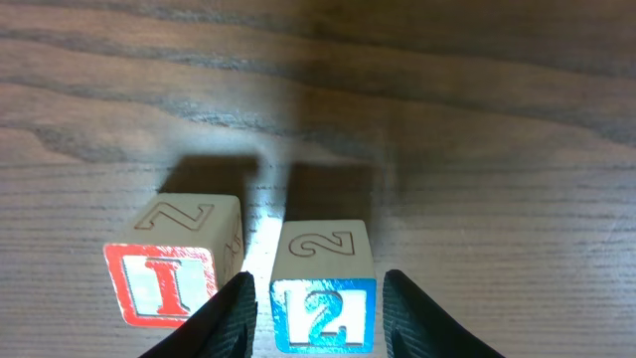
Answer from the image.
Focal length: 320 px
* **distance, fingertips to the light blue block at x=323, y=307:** 1 cm
